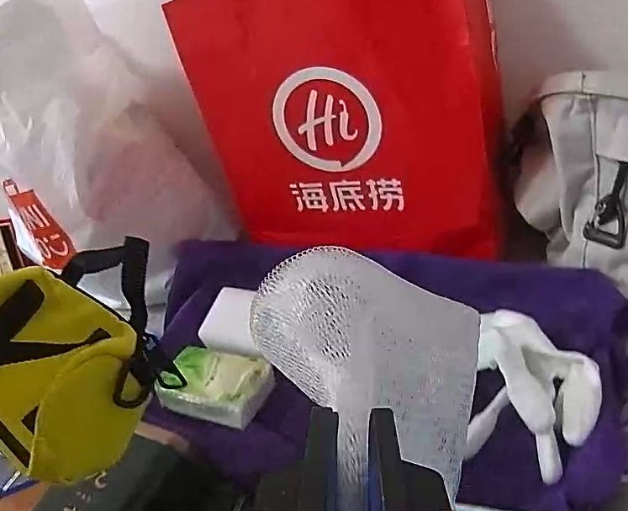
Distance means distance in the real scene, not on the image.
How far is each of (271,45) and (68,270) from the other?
0.22 m

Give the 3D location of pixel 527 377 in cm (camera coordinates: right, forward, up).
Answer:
(11.9, 26.5, -6.7)

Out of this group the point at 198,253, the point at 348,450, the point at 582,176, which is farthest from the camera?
the point at 198,253

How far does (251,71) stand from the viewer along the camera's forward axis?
0.37 m

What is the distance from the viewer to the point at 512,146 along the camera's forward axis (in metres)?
0.41

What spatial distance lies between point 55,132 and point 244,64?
0.540ft

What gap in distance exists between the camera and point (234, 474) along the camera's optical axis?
0.29 metres

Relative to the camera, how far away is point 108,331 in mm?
196

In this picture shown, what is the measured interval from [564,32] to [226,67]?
0.28 meters

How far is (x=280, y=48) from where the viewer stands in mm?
355

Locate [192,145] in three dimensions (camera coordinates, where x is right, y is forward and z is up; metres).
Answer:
(-0.139, 0.574, 0.127)

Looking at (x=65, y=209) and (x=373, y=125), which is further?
(x=65, y=209)

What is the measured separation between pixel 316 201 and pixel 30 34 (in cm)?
27.7

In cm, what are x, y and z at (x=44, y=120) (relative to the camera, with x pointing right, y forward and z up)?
(-22.4, 37.8, 11.4)

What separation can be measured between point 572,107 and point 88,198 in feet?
1.25

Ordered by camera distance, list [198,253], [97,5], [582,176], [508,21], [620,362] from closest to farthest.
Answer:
[620,362] < [582,176] < [508,21] < [198,253] < [97,5]

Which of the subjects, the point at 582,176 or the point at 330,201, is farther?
the point at 330,201

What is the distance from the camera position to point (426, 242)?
0.41 m

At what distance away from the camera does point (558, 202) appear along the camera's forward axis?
1.194 ft

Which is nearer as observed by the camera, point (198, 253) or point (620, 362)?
point (620, 362)

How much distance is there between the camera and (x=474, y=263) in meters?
0.39

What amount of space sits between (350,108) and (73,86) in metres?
0.22

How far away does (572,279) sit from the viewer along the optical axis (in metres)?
0.35
